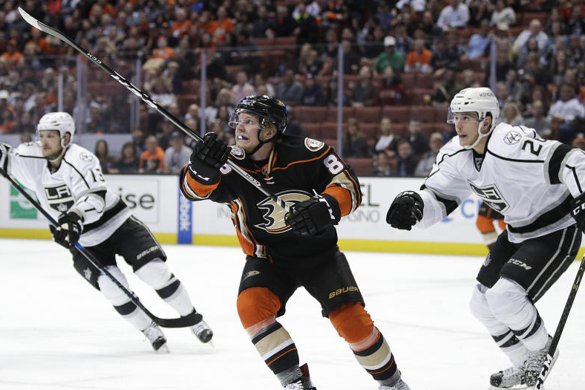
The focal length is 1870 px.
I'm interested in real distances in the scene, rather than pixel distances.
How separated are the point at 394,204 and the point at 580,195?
72 centimetres

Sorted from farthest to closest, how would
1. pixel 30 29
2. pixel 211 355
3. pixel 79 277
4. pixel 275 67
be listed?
pixel 30 29, pixel 275 67, pixel 79 277, pixel 211 355

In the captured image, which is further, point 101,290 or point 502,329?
point 101,290

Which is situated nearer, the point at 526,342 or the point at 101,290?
the point at 526,342

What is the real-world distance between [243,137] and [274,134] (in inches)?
5.2

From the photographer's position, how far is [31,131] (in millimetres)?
22706

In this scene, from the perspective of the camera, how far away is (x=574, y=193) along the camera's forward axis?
22.6 feet

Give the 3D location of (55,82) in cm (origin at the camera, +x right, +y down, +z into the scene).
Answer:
(-286, -136, 2262)

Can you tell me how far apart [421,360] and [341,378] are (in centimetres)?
89

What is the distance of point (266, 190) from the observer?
22.0 feet

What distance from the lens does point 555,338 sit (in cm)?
658

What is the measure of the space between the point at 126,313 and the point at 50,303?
336cm

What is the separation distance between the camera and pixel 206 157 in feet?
21.2

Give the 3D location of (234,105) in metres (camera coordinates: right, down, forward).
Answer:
(-0.67, -1.03, 21.42)

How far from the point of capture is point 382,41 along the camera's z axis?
70.6ft

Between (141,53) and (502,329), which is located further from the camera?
(141,53)

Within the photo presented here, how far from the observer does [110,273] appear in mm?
9719

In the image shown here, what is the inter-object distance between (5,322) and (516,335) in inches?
178

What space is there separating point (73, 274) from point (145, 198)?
584cm

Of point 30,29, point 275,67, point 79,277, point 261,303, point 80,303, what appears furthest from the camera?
point 30,29

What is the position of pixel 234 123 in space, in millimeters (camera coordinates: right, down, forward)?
(-216, -264, 6933)

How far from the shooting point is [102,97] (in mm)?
22112

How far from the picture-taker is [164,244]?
2192cm
